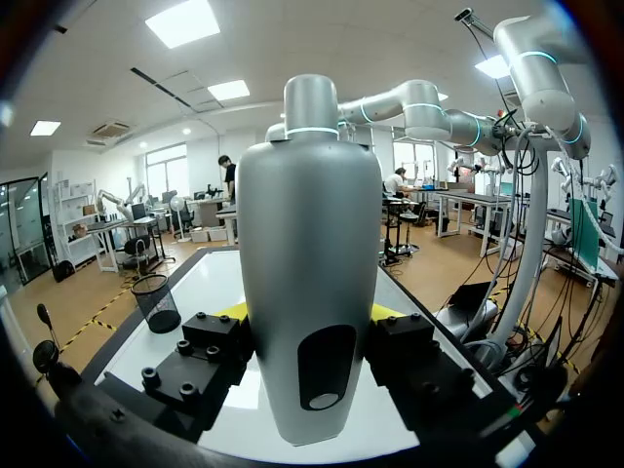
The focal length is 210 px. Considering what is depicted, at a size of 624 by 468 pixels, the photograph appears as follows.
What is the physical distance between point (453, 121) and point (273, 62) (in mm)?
2652

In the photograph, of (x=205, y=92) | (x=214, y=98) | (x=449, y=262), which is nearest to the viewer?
(x=449, y=262)

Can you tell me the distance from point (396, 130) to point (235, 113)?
4.237 meters

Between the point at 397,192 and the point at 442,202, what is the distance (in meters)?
0.999

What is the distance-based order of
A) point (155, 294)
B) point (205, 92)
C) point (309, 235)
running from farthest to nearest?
point (205, 92) → point (155, 294) → point (309, 235)

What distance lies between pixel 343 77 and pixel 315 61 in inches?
26.85

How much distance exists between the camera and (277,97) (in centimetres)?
324.8

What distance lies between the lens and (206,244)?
3.524m

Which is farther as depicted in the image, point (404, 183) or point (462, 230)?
point (404, 183)

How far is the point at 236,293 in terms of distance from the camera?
0.457 metres

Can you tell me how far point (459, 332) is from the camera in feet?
2.271

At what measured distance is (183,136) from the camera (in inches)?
165.69

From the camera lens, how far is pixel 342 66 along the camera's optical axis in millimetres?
2258

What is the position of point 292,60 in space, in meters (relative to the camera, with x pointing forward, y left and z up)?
(2.067, 0.236, 2.221)

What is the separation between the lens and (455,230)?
3.047m

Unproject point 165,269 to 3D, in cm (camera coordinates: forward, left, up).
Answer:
(240.9, 211.3, -60.4)

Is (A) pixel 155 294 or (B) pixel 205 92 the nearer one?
(A) pixel 155 294

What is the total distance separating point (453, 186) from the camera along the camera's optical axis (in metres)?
4.370

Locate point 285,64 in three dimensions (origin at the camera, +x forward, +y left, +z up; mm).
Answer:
(2153, 350, 2233)

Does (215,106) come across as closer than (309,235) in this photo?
No

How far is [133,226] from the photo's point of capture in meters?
1.940

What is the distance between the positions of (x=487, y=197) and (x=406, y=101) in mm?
2966

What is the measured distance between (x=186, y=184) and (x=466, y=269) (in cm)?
642.8
